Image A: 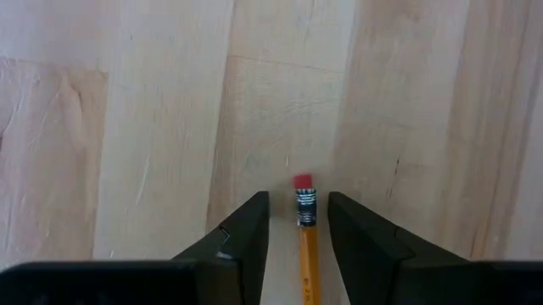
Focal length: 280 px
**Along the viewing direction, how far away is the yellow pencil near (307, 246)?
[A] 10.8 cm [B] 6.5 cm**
[A]

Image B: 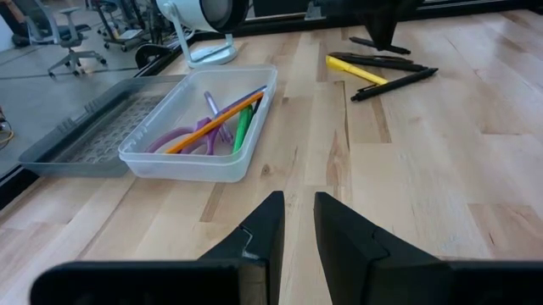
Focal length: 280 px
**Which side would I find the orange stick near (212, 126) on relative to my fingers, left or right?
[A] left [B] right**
[A]

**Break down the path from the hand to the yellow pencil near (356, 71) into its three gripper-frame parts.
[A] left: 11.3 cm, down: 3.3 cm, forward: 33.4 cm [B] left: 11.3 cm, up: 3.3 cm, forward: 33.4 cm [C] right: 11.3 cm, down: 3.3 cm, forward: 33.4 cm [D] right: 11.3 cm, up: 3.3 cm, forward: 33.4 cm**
[D]

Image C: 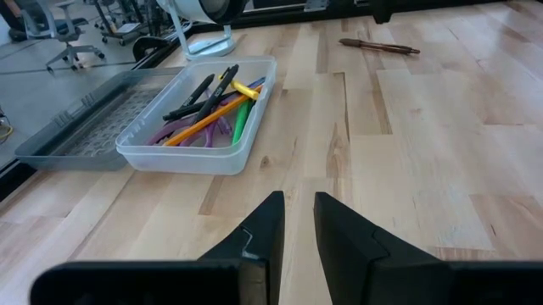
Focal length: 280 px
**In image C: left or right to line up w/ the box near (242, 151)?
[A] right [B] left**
[B]

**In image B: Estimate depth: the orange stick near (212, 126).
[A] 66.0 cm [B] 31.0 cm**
[B]

